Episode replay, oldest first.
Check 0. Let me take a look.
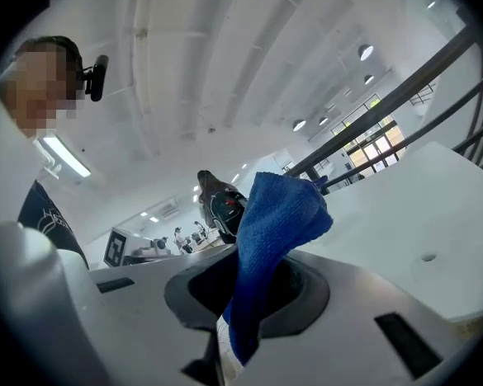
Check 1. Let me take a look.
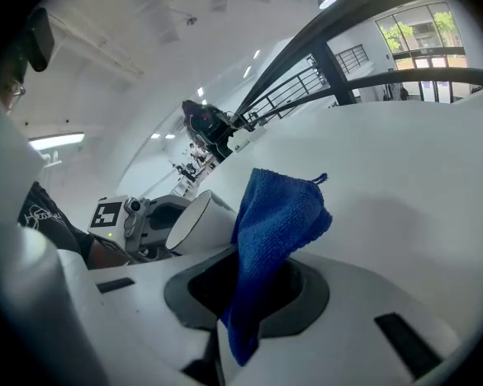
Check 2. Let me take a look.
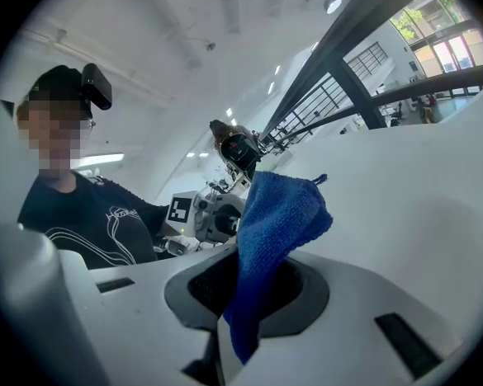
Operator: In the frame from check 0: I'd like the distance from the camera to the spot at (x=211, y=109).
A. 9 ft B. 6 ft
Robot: A
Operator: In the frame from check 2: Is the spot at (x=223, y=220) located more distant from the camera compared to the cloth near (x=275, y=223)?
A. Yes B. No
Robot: A
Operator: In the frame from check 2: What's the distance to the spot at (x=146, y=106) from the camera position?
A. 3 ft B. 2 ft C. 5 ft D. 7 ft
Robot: D
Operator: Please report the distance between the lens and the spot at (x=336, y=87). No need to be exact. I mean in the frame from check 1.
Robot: 1 ft
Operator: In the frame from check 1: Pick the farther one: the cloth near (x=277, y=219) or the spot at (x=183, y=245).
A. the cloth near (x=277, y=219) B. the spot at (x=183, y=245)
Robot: B
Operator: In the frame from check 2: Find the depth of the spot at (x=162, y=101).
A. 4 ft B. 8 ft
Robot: B
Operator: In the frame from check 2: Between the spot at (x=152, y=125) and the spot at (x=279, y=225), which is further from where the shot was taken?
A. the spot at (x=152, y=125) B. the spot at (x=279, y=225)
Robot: A
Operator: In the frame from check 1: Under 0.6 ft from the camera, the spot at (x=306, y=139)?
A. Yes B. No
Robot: B
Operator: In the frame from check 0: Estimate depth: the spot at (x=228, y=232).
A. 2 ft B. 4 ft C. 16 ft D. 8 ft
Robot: B
